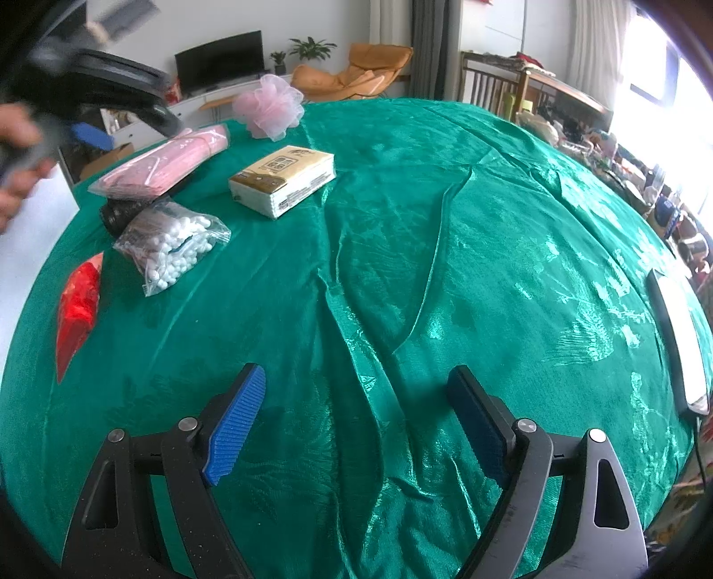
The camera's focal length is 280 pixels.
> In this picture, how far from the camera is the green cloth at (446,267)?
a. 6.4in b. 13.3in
a. 6.4in
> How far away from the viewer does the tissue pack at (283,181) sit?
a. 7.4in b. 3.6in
a. 7.4in
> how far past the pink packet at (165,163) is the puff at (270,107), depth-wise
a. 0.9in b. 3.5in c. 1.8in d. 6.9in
b. 3.5in
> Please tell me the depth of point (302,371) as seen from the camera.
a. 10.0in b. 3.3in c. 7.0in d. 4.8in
d. 4.8in
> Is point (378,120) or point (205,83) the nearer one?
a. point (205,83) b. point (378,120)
b. point (378,120)
